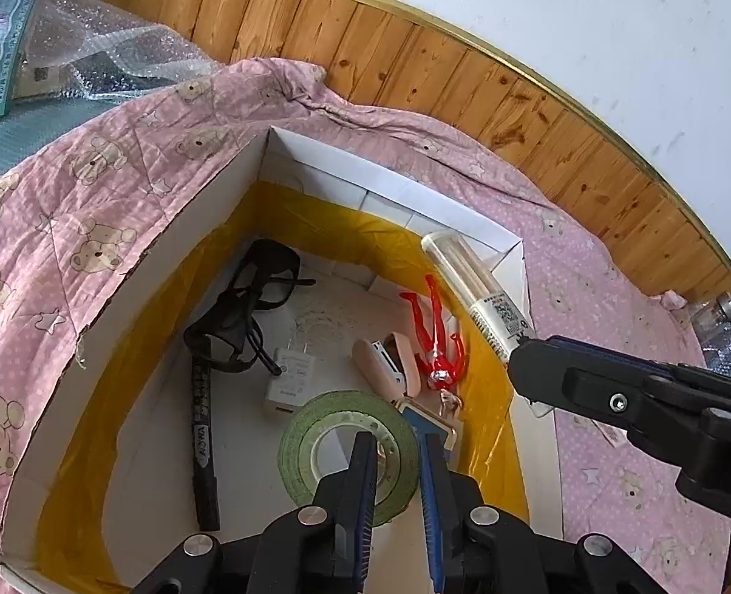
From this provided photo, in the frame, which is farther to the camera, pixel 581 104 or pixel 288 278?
pixel 581 104

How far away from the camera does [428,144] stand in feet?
1.87

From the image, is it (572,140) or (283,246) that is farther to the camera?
(572,140)

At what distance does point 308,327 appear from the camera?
0.993 feet

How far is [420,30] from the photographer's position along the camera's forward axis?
1.529ft

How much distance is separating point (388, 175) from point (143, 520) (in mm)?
288

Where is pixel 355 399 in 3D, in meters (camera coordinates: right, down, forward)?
(-0.004, 0.033, 0.119)

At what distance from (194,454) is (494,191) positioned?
58.3 cm

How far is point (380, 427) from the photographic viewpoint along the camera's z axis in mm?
115

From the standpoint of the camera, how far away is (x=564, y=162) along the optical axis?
56.3 centimetres

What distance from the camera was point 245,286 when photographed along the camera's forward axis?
0.939 ft

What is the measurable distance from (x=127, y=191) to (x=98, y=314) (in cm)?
26.7

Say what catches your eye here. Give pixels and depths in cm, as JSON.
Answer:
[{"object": "box", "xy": [379, 191], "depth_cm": 28.0}]

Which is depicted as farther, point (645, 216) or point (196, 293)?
point (645, 216)

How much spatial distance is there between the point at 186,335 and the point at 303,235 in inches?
5.51

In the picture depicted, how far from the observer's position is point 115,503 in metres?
0.16

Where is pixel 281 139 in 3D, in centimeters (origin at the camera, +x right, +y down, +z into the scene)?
(-6.5, -12.1, 26.2)

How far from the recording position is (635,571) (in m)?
0.04
